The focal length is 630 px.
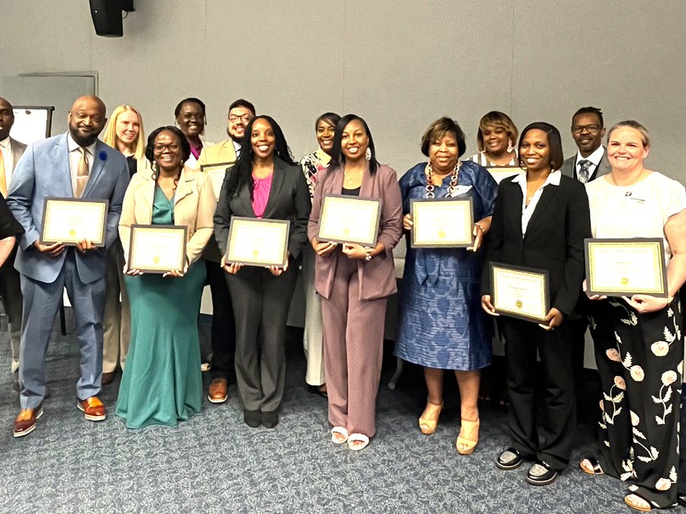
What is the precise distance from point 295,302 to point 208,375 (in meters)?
1.27

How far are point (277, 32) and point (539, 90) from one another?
2.35 m

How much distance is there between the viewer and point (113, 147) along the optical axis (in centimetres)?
373

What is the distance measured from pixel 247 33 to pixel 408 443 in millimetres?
4080

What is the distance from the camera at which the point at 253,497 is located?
2.59 m

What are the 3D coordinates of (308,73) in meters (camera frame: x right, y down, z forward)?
(-0.29, -1.59, 5.47)

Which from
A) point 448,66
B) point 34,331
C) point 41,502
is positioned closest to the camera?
point 41,502

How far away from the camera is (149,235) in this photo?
3041mm

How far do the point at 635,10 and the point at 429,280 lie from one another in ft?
8.91

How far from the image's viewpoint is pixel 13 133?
582cm

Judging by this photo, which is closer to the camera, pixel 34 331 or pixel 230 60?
pixel 34 331

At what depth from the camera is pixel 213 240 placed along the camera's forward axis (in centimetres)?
347

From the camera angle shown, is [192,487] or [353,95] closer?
[192,487]

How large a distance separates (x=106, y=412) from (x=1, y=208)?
127cm

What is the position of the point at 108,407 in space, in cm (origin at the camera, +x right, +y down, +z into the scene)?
(-131, 84, 354)

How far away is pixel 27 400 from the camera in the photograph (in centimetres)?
323

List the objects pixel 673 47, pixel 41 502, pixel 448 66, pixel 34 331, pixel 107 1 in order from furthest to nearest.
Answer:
pixel 107 1
pixel 448 66
pixel 673 47
pixel 34 331
pixel 41 502

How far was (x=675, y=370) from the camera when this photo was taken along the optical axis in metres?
2.42

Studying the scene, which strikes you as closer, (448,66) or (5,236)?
(5,236)

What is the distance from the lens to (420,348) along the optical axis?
301 cm

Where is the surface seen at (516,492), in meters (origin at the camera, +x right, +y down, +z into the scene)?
(0.73, 0.99, 2.64)

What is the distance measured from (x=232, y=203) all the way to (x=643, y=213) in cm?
188

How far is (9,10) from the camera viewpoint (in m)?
6.76
